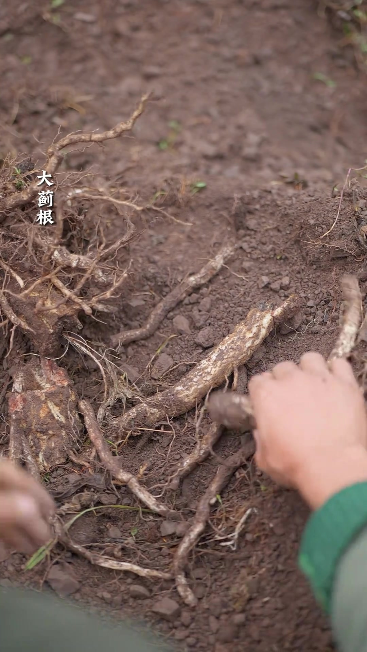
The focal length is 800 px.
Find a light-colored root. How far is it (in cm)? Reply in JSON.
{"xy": [206, 371], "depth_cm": 67.9}
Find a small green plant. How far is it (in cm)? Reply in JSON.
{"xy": [67, 527], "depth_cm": 63.0}
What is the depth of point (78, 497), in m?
0.657
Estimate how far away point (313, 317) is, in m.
0.706
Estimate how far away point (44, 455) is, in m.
0.683
